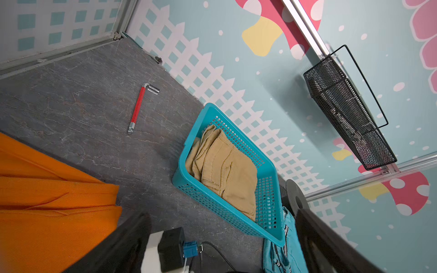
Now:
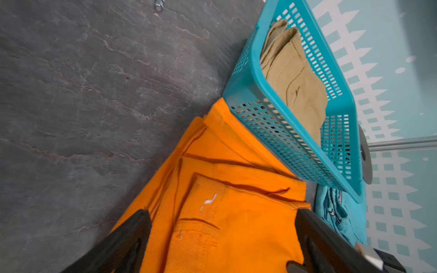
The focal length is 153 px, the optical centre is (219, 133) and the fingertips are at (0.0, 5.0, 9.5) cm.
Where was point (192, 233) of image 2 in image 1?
out of view
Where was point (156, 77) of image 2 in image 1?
[124, 176]
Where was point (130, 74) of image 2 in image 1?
[107, 177]
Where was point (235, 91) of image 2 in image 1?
[177, 177]
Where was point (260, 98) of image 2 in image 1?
[187, 183]
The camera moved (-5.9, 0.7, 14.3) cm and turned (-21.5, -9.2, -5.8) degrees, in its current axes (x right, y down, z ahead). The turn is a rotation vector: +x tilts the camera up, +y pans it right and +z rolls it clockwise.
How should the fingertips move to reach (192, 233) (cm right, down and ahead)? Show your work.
In image 1: out of view, so can't triangulate
Depth by eye ≈ 17.1 cm
Right of the camera ≈ -3.1 cm
Down from the camera ≈ 10.5 cm
Offset = (right, down, depth) - fingertips = (-3.1, 10.5, 17.1) - (0.0, 5.0, 9.5) = (-3.1, 5.5, 7.6) cm
Between the fingers? no
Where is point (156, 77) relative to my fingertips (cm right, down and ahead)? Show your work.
In image 1: (124, 176)
Lens distortion: small, but non-square pixels can throw off triangulation
Depth by eye ≈ 19.6 cm
Right of the camera ≈ -8.0 cm
Down from the camera ≈ -6.7 cm
Offset = (right, down, depth) - fingertips = (-8.0, -6.7, 19.6) - (0.0, 5.0, 9.5) = (-8.0, -11.7, 10.1) cm
Between the fingers? no
